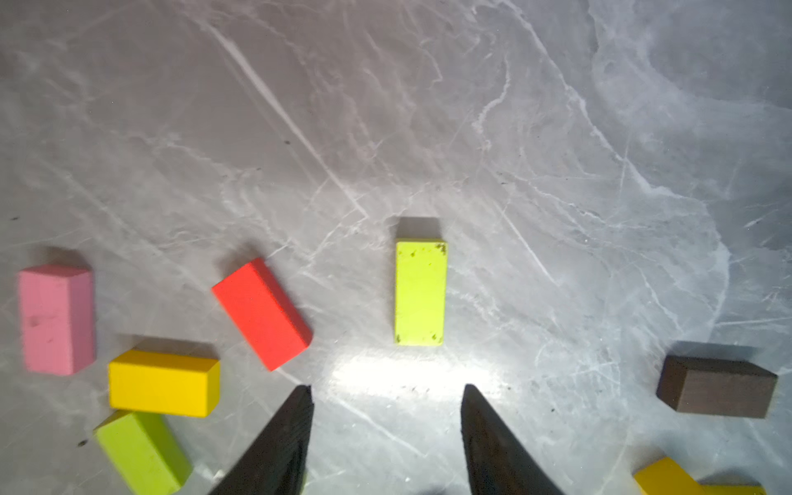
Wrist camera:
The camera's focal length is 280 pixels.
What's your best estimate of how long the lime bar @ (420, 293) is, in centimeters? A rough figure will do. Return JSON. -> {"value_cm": 6}
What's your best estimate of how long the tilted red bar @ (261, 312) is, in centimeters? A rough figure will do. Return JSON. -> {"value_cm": 6}
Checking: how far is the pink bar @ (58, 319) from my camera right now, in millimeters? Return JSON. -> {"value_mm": 167}
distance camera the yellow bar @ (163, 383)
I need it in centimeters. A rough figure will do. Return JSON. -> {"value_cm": 17}
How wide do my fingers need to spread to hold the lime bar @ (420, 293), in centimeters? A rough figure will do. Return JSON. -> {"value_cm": 3}
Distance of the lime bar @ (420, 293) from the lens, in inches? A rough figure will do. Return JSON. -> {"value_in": 6}
